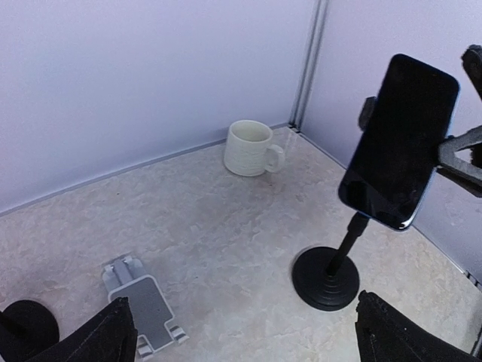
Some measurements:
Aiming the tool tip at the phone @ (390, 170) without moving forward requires 12.1 centimetres right and 1.0 centimetres up.
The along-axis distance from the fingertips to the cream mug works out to 43.1 centimetres.
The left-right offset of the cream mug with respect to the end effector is 2.1 centimetres right.
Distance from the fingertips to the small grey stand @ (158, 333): 25.8 centimetres.
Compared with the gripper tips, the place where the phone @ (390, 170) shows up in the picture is higher.
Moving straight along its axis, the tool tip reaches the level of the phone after 11.6 centimetres.
